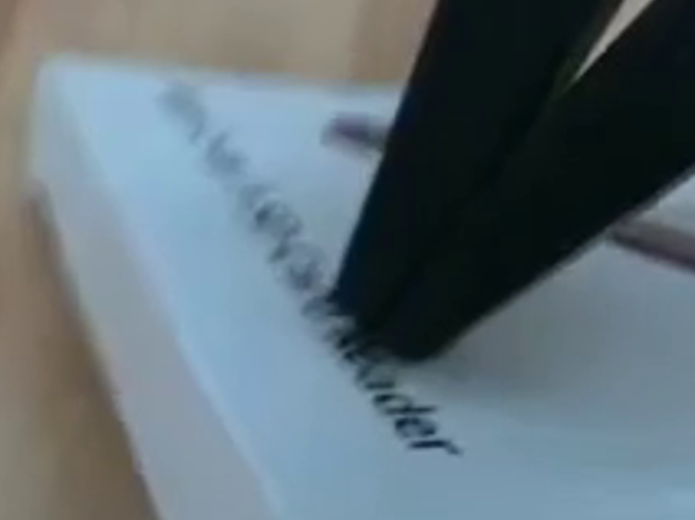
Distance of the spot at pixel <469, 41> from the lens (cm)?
8.4 cm
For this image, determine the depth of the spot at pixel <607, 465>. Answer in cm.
8.6 cm
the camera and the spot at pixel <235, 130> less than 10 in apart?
yes
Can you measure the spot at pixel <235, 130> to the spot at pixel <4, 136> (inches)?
1.2 in
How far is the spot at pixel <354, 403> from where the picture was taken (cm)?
8.6 cm
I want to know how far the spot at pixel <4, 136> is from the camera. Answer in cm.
13.4 cm
